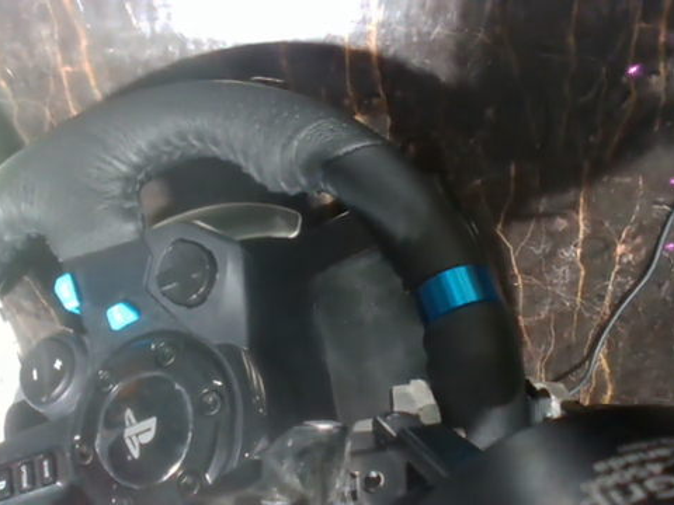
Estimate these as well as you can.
Prompt: Is pixel (601,199) nearer to the point the photo was taken from than pixel (263,101)?
Response: no

Prompt: From pixel (619,342), how far is pixel (226,199)?
Response: approximately 27.1 cm

Prompt: please estimate depth for pixel (226,199)
Response: approximately 36.6 cm

Prompt: How far away from the viewer does pixel (510,126) sit?
Response: approximately 34.7 cm

Prompt: Compute the depth of pixel (233,138) in camera coordinates.
Response: approximately 25.2 cm

